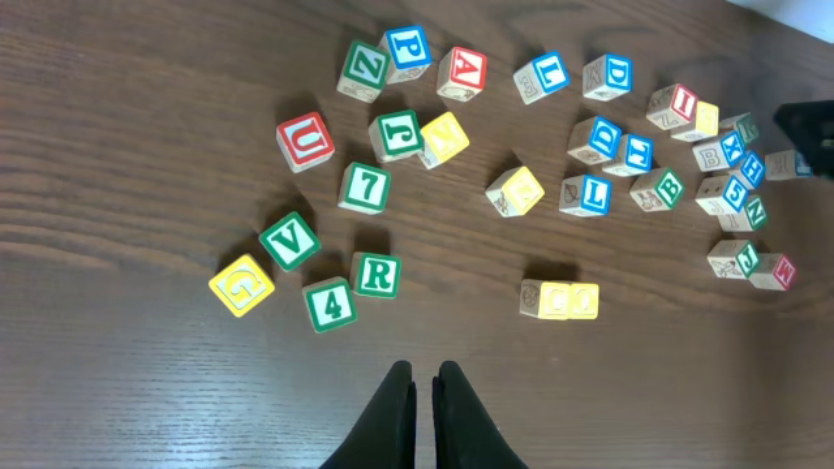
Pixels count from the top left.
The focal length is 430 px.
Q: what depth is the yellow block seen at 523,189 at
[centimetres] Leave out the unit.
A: 34.6
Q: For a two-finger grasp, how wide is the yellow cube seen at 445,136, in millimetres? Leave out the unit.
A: 38
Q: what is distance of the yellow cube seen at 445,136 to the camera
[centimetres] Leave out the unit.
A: 32.1
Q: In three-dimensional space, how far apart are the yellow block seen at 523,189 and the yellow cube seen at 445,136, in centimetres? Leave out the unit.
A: 7.9
